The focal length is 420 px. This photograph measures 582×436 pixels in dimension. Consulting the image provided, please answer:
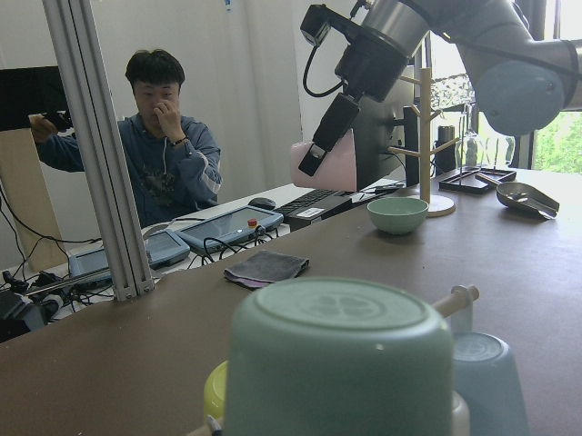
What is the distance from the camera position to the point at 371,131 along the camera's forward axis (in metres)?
1.20

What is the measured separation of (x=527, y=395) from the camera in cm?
46.4

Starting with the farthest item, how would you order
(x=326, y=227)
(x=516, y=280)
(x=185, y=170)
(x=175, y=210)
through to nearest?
(x=175, y=210)
(x=185, y=170)
(x=326, y=227)
(x=516, y=280)

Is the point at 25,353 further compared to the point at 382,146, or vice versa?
the point at 382,146

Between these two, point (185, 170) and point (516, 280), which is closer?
point (516, 280)

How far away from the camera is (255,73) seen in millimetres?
2640

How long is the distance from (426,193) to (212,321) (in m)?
0.66

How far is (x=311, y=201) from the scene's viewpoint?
1.50 m

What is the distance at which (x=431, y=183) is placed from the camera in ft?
4.29

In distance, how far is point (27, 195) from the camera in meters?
1.16

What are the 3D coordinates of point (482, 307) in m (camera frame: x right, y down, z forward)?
(0.287, 0.131, 0.637)

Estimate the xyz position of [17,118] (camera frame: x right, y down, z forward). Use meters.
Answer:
(-0.724, -0.270, 1.114)

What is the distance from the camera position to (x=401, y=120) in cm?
131.2

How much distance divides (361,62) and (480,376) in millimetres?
348

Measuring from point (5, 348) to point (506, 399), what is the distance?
69.9 centimetres

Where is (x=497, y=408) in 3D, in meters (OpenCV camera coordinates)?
(0.134, 0.122, 0.273)

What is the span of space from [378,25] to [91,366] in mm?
575

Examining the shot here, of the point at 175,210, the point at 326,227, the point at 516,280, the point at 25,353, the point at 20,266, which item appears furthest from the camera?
the point at 175,210

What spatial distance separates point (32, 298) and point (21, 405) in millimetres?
493

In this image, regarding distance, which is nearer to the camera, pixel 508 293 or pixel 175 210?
pixel 508 293

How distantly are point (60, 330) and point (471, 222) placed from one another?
0.86 metres

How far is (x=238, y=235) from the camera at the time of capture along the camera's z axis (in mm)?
1237

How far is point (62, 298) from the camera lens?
98.5 centimetres
